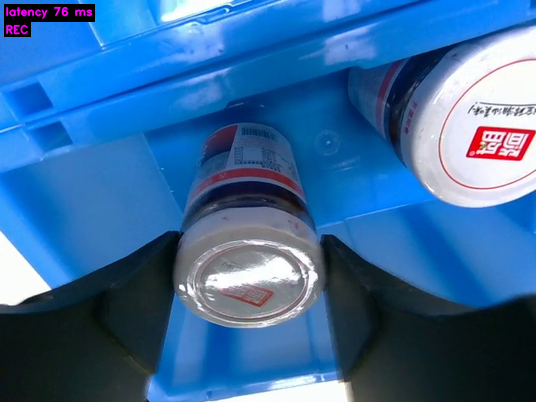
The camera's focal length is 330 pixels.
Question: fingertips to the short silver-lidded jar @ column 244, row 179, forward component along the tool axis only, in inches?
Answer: Approximately 0.3 in.

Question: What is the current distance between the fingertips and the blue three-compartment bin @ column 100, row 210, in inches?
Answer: Approximately 2.7 in.

